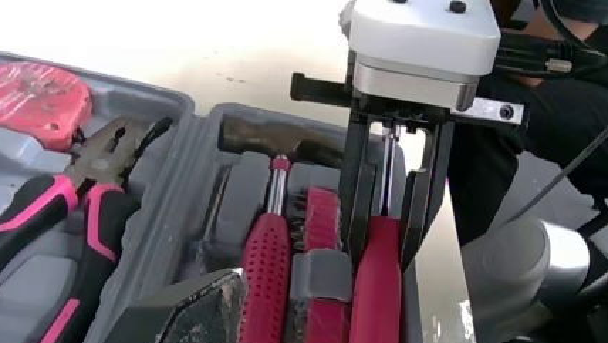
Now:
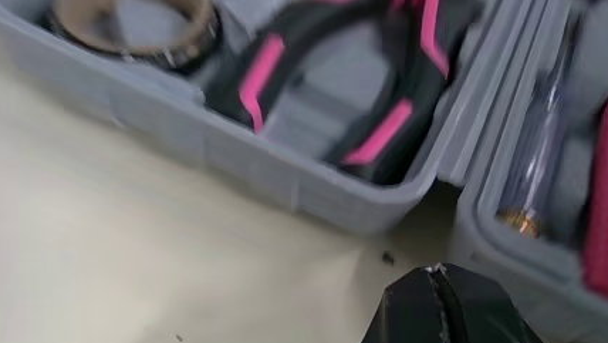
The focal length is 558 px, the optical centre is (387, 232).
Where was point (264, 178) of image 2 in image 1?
out of view
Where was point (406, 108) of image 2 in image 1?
[75, 302]
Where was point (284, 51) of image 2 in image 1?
out of view
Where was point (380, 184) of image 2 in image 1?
out of view
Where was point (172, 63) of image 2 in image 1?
out of view
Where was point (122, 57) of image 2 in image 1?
out of view
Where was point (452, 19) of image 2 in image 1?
[113, 213]
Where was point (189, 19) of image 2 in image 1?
out of view
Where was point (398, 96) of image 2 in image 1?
[71, 291]
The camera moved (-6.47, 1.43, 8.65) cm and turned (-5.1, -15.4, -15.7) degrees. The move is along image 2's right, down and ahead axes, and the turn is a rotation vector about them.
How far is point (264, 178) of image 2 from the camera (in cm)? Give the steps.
In image 1: out of view, so can't triangulate
Depth by eye ~ 13.0 cm
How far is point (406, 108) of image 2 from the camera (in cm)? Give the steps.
In image 1: (75, 302)
Lens distortion: small
Without the rotation = (75, 302) rotated by (5.1, 15.4, 15.7) degrees = (249, 189)
Shift in x = 249 - 406 = -157 px
Pixels from centre = 249 - 387 = -138 px
Depth = (focal length * move right - pixels from centre * move ahead) / shift = (558 * (-6.47) - (-138) * 8.65) / (-157) = (-3610.26 - (-1193.7)) / (-157) = -2416.56 / (-157) = 15.4 cm
